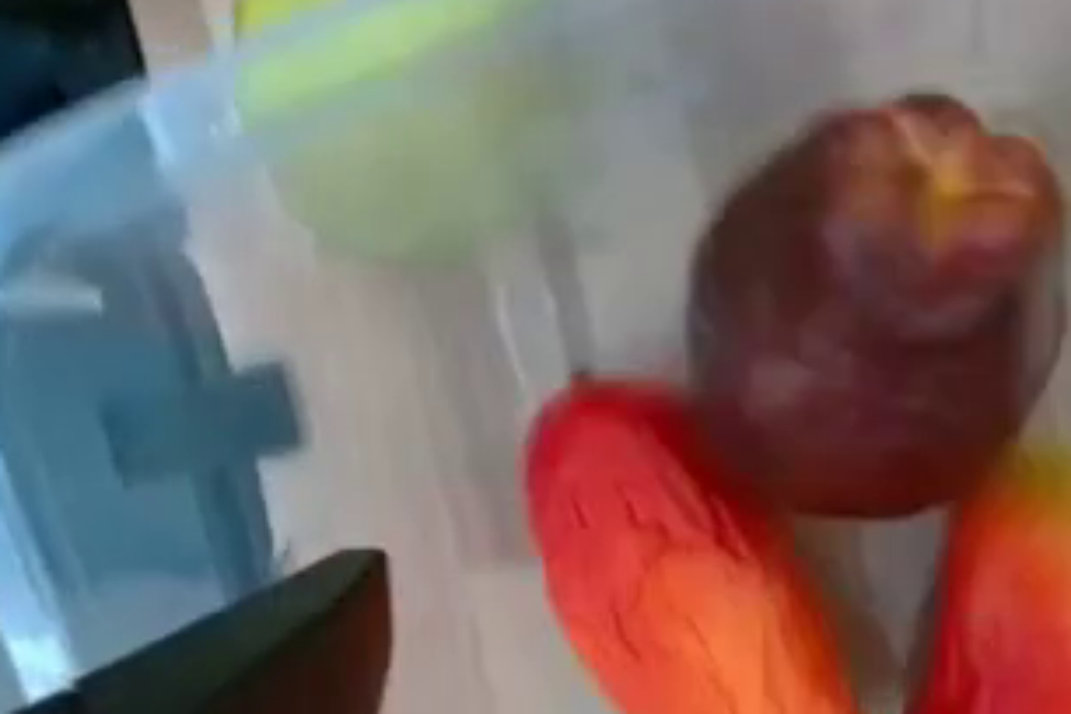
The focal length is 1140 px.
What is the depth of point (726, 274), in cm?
21.2
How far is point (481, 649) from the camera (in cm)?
31.0
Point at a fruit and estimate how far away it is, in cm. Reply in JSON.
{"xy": [687, 600], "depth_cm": 24.0}
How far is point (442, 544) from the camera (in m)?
0.307
